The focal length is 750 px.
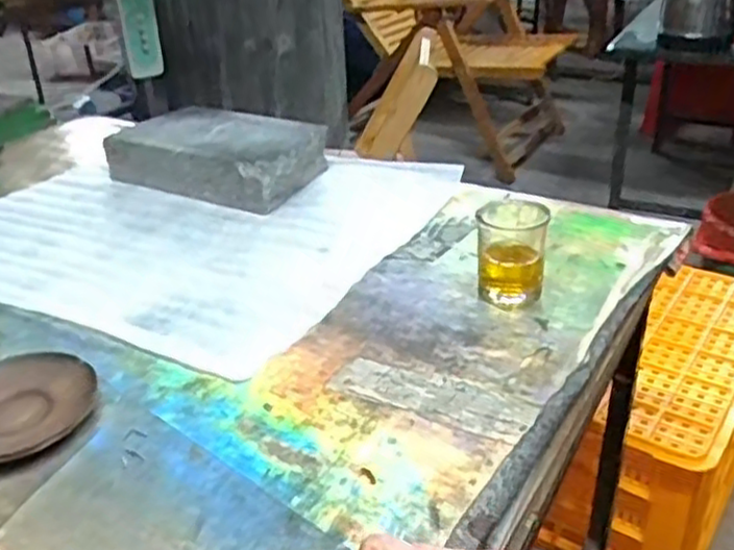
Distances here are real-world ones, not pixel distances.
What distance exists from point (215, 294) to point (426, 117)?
6.348 feet

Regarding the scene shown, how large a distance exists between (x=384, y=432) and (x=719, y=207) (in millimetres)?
1369

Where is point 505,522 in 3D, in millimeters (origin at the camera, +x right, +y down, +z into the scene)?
(81, 145, 442)

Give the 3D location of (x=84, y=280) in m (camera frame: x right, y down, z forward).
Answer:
(-0.267, 0.005, 0.711)

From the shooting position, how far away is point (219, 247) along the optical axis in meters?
0.763

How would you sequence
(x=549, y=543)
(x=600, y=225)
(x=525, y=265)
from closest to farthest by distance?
1. (x=525, y=265)
2. (x=600, y=225)
3. (x=549, y=543)

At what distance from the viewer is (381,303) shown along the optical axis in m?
0.661

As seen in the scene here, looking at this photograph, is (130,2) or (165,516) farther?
(130,2)

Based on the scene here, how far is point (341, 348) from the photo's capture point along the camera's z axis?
607mm

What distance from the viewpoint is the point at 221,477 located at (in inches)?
19.10

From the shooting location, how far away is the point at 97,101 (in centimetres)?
252.5

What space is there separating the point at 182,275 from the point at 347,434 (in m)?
0.277

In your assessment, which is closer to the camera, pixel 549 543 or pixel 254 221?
pixel 254 221

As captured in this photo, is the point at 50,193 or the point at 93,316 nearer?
the point at 93,316

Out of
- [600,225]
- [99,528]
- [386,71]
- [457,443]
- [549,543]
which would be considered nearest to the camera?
[99,528]

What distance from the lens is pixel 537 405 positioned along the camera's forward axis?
0.536 metres

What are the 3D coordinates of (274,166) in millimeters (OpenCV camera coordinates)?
(-102, -120, 829)

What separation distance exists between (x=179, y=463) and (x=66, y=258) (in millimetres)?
335

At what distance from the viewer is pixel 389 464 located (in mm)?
492

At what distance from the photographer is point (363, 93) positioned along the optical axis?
8.404ft

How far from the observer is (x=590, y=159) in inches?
95.15

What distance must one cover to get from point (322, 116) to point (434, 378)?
1472mm

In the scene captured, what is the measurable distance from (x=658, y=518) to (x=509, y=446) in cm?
58.9
